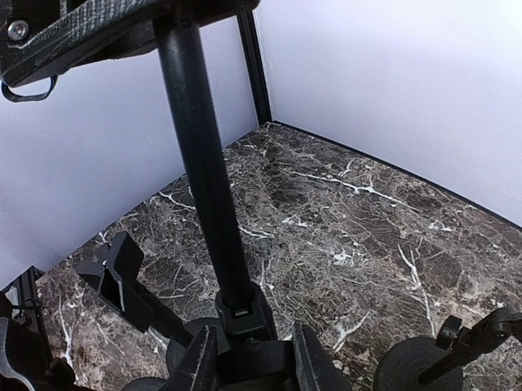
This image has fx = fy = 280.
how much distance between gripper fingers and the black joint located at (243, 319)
0.8 centimetres

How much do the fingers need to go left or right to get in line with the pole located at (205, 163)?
left: 1.4 centimetres

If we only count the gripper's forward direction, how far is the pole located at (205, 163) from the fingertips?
1.0 centimetres

